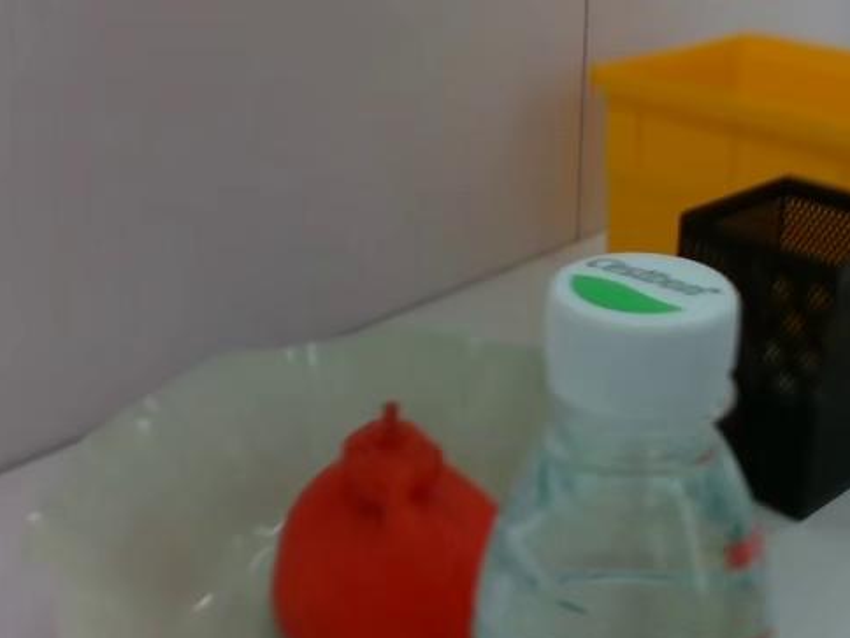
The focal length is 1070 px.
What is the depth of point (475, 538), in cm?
33.4
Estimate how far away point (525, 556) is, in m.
0.194
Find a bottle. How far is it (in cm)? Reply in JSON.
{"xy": [626, 614], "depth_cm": 19.0}
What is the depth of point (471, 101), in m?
0.564
